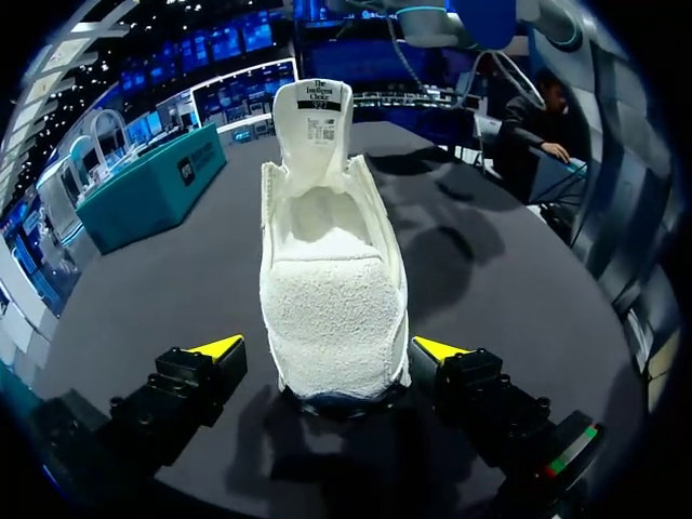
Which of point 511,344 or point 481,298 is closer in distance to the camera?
point 511,344

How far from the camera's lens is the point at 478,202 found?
0.301 m

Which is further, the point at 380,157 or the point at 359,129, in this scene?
the point at 359,129

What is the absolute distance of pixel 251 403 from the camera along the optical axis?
13.6cm

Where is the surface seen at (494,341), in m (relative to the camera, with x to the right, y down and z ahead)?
(0.129, 0.068, 0.149)

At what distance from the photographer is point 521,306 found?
165mm

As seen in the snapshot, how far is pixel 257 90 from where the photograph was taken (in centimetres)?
414.3

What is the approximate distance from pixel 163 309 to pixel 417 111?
265.0 cm

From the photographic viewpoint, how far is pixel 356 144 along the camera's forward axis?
0.564 metres

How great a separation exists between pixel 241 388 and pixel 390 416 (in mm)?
112

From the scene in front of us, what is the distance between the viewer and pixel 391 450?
105 millimetres

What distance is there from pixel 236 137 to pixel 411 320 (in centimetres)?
567.4

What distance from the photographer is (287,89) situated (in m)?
0.136

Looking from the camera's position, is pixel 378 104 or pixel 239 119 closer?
pixel 378 104

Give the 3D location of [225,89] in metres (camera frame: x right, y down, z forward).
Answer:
(-2.753, -4.122, 3.900)

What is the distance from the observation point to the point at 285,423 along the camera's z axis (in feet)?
0.412

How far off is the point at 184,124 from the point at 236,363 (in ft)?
21.557

